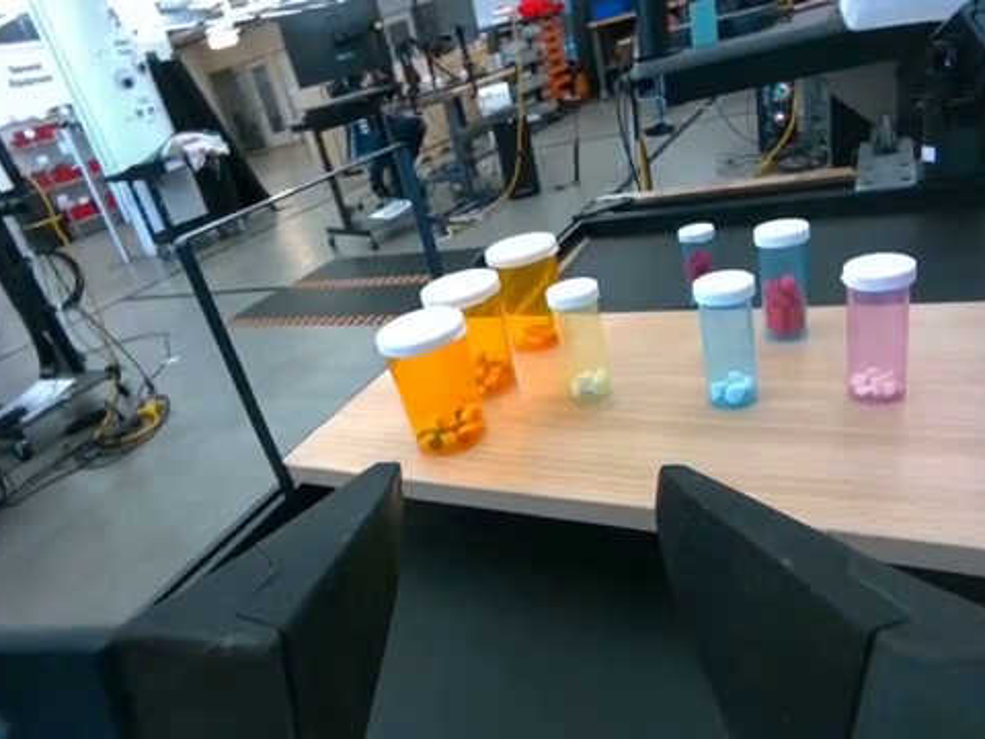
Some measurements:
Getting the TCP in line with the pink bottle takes 155 mm right and 2 mm up.
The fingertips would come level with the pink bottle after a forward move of 169 mm.
